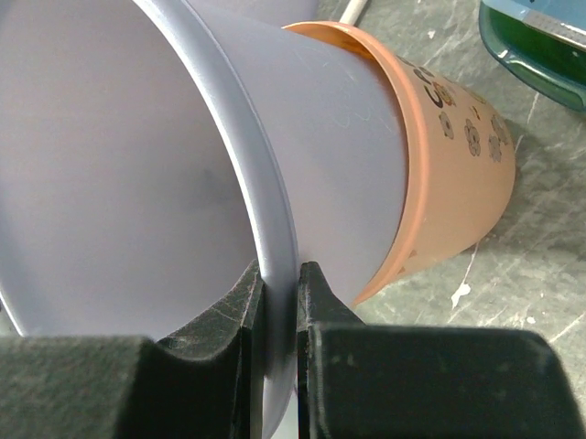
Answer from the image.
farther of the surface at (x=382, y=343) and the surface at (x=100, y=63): the surface at (x=100, y=63)
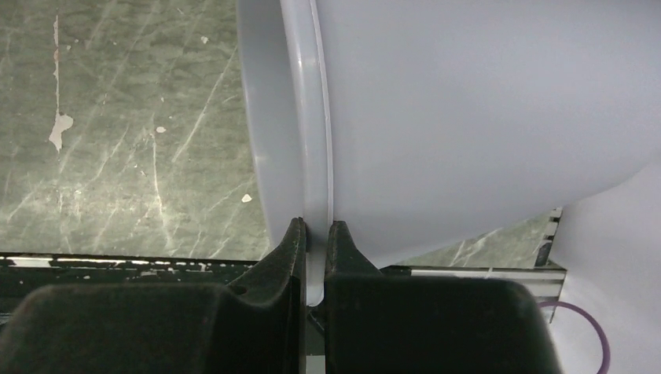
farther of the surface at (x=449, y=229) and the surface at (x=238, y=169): the surface at (x=238, y=169)
